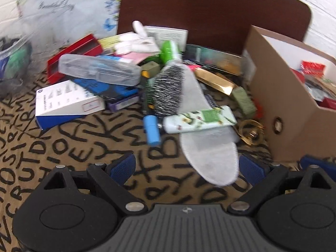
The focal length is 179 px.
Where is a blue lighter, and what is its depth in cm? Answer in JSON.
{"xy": [152, 130], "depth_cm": 23.6}
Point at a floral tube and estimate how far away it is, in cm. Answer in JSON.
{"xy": [199, 119], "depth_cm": 24.9}
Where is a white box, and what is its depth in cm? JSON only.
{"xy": [67, 100], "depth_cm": 22.4}
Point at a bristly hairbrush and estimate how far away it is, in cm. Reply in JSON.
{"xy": [168, 90], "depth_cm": 24.7}
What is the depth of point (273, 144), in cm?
23.8
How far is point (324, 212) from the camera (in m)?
0.04
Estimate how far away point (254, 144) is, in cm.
25.2
